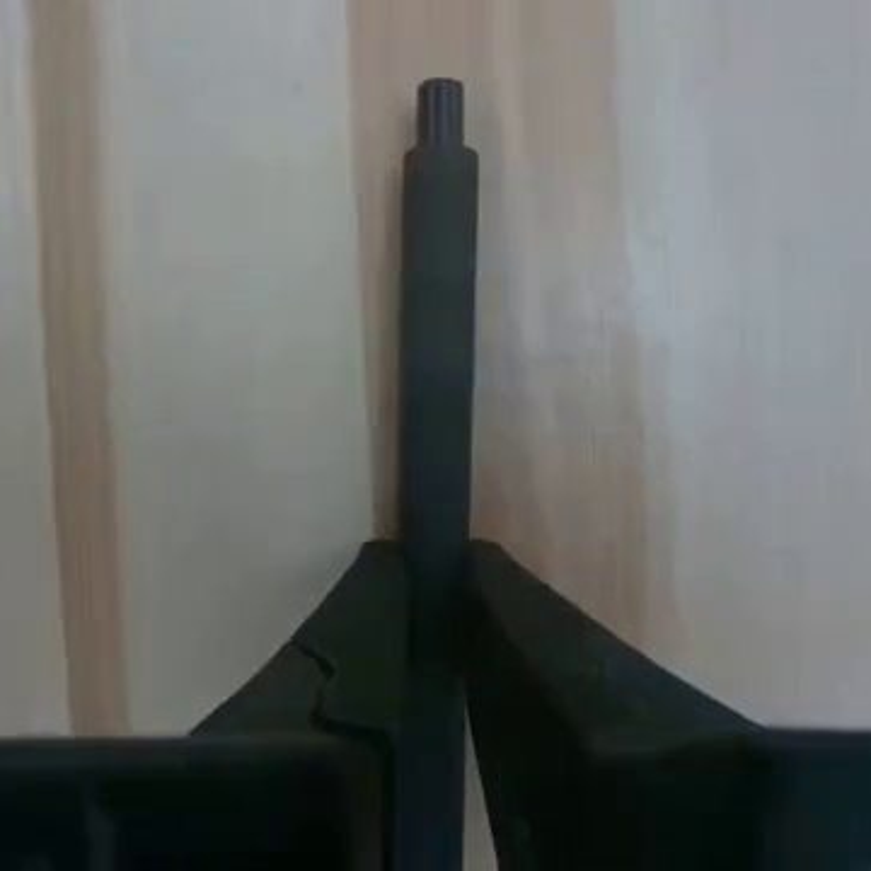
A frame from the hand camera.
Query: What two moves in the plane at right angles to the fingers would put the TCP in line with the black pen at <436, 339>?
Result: right 0.0 centimeters, up 3.4 centimeters
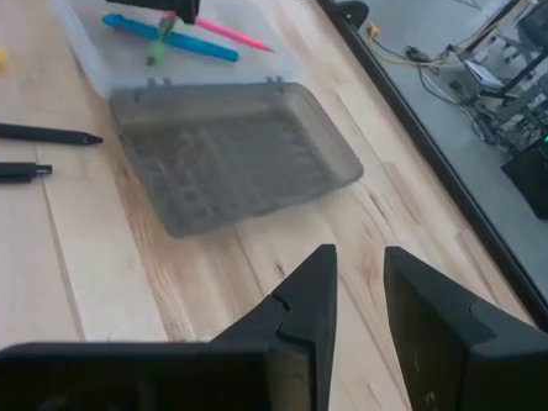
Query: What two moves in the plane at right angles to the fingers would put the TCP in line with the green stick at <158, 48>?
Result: left 17.8 centimeters, up 4.9 centimeters
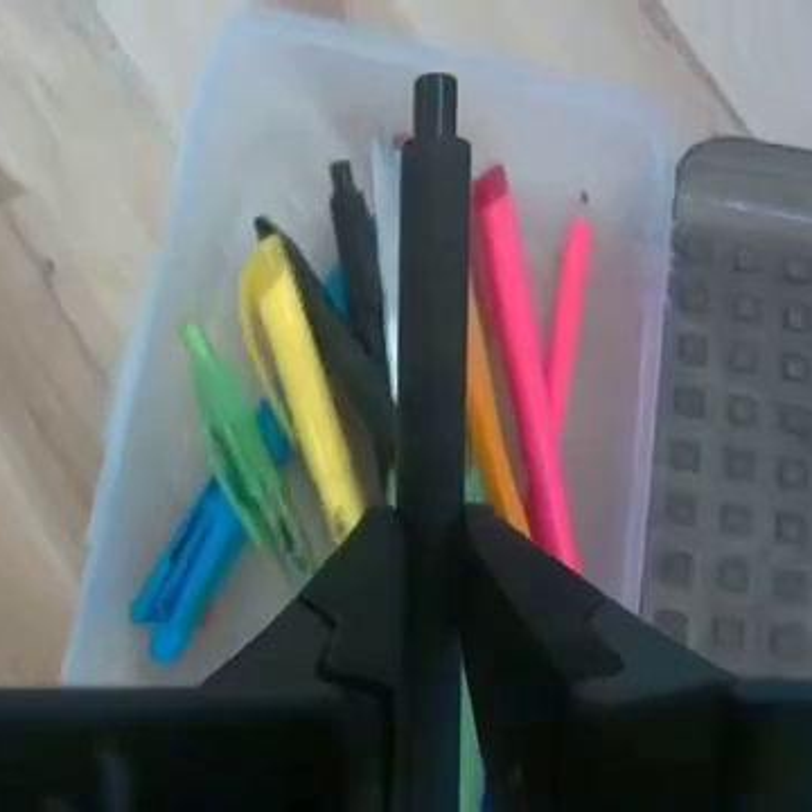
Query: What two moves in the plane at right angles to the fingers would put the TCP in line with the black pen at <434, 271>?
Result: right 0.0 centimeters, up 3.9 centimeters
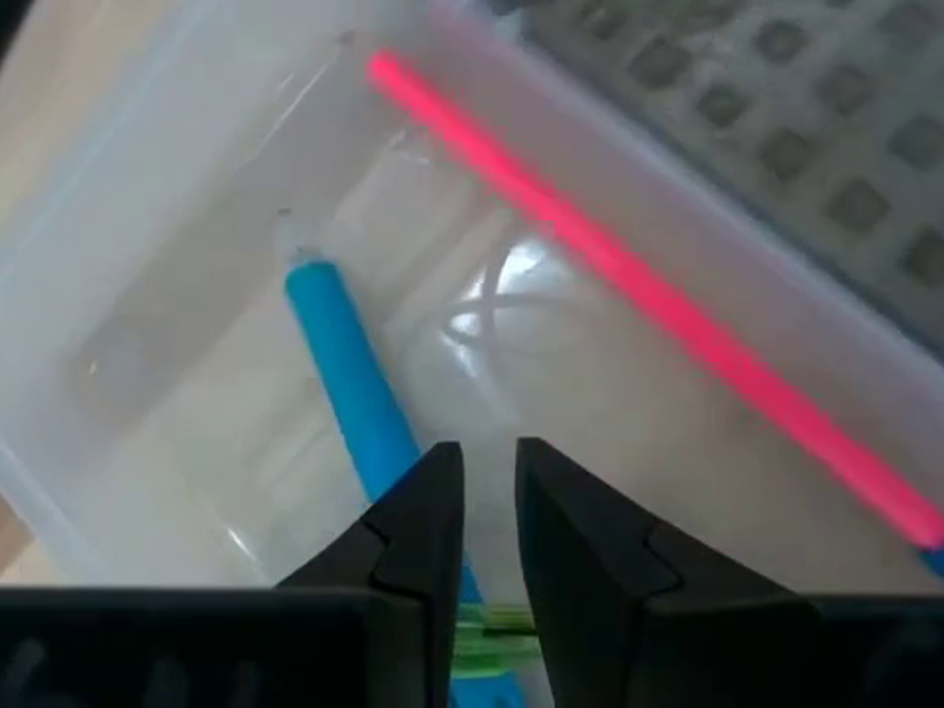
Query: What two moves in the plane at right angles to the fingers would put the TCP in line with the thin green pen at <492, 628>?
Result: right 0.2 centimeters, down 4.2 centimeters
